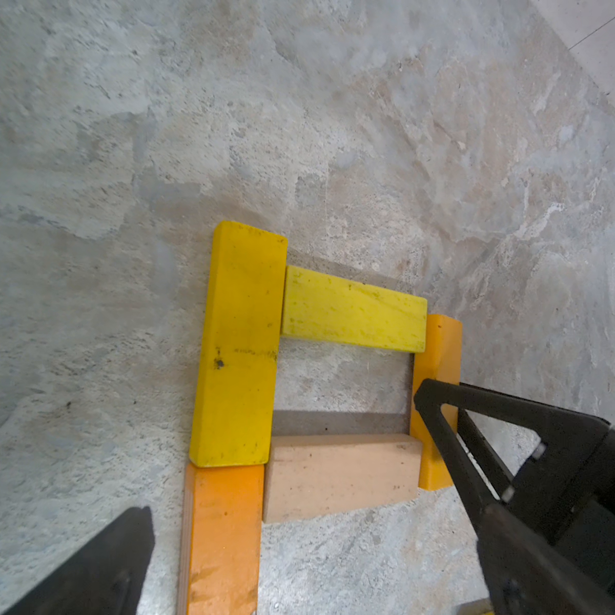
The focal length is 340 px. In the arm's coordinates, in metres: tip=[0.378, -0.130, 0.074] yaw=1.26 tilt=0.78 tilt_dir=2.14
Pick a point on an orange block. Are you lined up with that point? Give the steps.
Orange block: pixel (224, 492)
Going straight down, the gripper lands at: (249, 471)
Offset right in the image ~ -0.010 m
Offset up in the image ~ -0.005 m
Image right, in the arm's axes = (cos(yaw), sin(yaw)) = (cos(1.26), sin(1.26)) = (0.306, 0.952)
Image up, in the arm's axes = (-sin(yaw), cos(yaw)) = (-0.952, 0.306)
Move = offset right * image right + offset up * image up = -0.010 * (0.306, 0.952) + (-0.005) * (-0.952, 0.306) = (0.002, -0.011) m
New position = tip + move = (0.378, -0.130) + (0.002, -0.011) = (0.380, -0.141) m
Distance to move = sqrt(0.002**2 + (-0.011)**2) = 0.011 m
Lined up (within 0.02 m)? 0.011 < 0.02, so yes
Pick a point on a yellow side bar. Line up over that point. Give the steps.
Yellow side bar: pixel (341, 310)
Going straight down, the gripper lands at: (249, 471)
Offset right in the image ~ 0.041 m
Offset up in the image ~ 0.062 m
Image right, in the arm's axes = (cos(yaw), sin(yaw)) = (cos(1.26), sin(1.26)) = (0.306, 0.952)
Image up, in the arm's axes = (-sin(yaw), cos(yaw)) = (-0.952, 0.306)
Move = offset right * image right + offset up * image up = 0.041 * (0.306, 0.952) + 0.062 * (-0.952, 0.306) = (-0.046, 0.058) m
New position = tip + move = (0.378, -0.130) + (-0.046, 0.058) = (0.332, -0.072) m
Distance to move = sqrt((-0.046)**2 + 0.058**2) = 0.074 m
Lined up already (within 0.02 m)? 0.074 >= 0.02, so no
